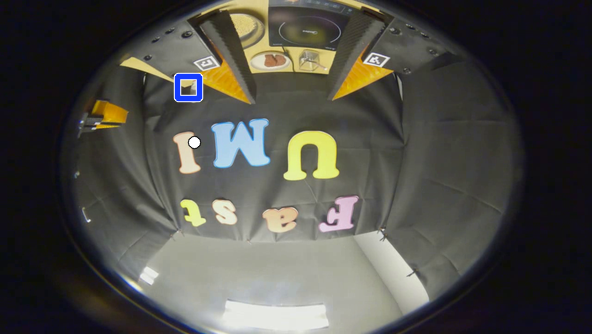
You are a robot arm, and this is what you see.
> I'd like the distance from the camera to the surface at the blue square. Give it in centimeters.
69.8cm
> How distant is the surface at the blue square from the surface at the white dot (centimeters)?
48.0cm
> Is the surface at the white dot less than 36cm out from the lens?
no
